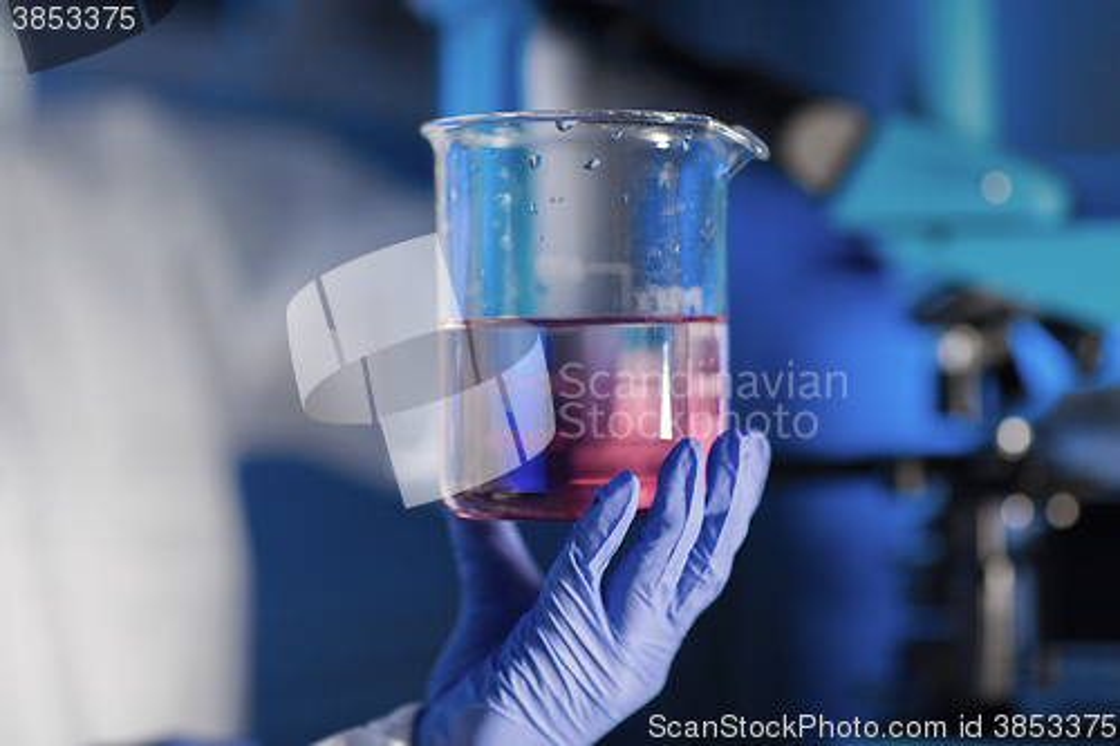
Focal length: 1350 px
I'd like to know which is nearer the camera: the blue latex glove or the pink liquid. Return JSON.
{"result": "pink liquid"}
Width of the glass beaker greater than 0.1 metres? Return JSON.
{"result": false}
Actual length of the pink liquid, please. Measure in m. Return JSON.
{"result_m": 0.094}
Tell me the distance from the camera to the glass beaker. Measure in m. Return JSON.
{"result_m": 0.406}
